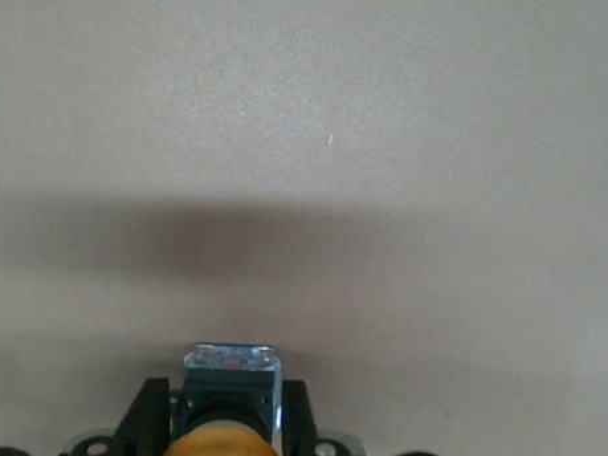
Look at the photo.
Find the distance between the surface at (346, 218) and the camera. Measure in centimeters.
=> Somewhere near 20.8 cm.
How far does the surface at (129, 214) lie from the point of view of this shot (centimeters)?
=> Maybe 20.1 cm.
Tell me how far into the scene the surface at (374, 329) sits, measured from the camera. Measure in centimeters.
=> 21.5 cm, roughly.
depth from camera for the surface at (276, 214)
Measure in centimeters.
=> Looks like 20.6 cm.
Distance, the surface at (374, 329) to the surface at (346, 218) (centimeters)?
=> roughly 4.8 cm
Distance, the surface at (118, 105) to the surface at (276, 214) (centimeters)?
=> I get 7.5 cm.
